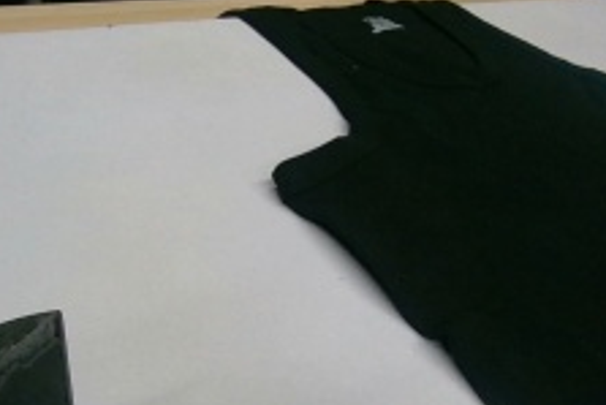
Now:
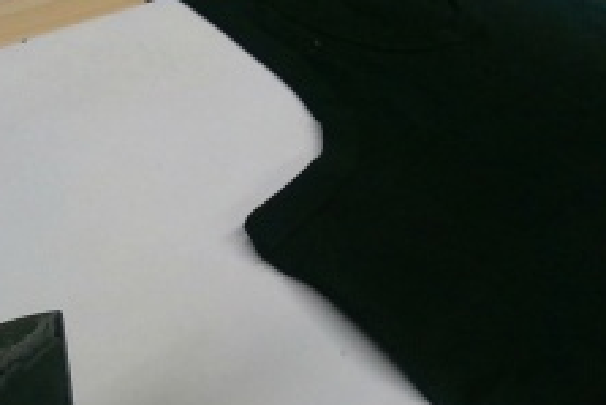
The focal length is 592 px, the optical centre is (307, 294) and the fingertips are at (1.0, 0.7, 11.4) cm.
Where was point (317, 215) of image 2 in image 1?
[335, 176]
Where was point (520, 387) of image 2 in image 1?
[488, 324]
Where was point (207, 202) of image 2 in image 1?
[243, 157]
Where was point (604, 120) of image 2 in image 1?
[593, 160]
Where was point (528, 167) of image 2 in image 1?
[520, 179]
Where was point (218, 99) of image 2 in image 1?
[265, 90]
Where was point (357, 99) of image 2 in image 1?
[382, 108]
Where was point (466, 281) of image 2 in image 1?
[453, 244]
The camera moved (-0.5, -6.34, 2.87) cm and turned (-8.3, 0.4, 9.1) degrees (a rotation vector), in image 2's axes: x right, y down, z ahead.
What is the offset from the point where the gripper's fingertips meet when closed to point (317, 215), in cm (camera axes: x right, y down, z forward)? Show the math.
Same point in image 1: (335, 176)
Lens distortion: small
Without the rotation = (335, 176) rotated by (8.3, -0.4, -9.1) degrees = (305, 81)
Parallax in y = 81 − 215 = -134 px
Pixels from centre = 81 − 294 = -213 px
Depth = (focal length × move down − pixels from centre × move ahead) ÷ parallax = (592 × (-6.34) − (-213) × 2.87) ÷ (-134) = (-3753.28 − (-611.31)) ÷ (-134) = -3141.97 ÷ (-134) = 23.4 cm
Right of the camera = (x − centre x) × depth ÷ focal length = (317 − 307) × 23.4 ÷ 592 = 0.4 cm
Down from the camera = (y − centre y) × depth ÷ focal length = (215 − 294) × 23.4 ÷ 592 = -3.1 cm
From the fingertips = (right, down, depth) − fingertips = (0.4, -3.1, 23.4) − (1.0, 0.7, 11.4) = (-0.6, -3.8, 12.0) cm
If I closed now, would that point be between the fingertips? no
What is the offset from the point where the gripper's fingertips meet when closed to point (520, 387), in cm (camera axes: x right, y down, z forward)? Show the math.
Same point in image 1: (488, 324)
Lens distortion: small
Without the rotation = (488, 324) rotated by (8.3, -0.4, -9.1) degrees = (480, 210)
Parallax in y = 210 − 387 = -177 px
Pixels from centre = 210 − 294 = -84 px
Depth = (focal length × move down − pixels from centre × move ahead) ÷ parallax = (592 × (-6.34) − (-84) × 2.87) ÷ (-177) = (-3753.28 − (-241.08)) ÷ (-177) = -3512.2 ÷ (-177) = 19.8 cm
Right of the camera = (x − centre x) × depth ÷ focal length = (520 − 307) × 19.8 ÷ 592 = 7.1 cm
Down from the camera = (y − centre y) × depth ÷ focal length = (387 − 294) × 19.8 ÷ 592 = 3.1 cm
From the fingertips = (right, down, depth) − fingertips = (7.1, 3.1, 19.8) − (1.0, 0.7, 11.4) = (6.1, 2.4, 8.4) cm
If I closed now, would that point be between the fingertips? no
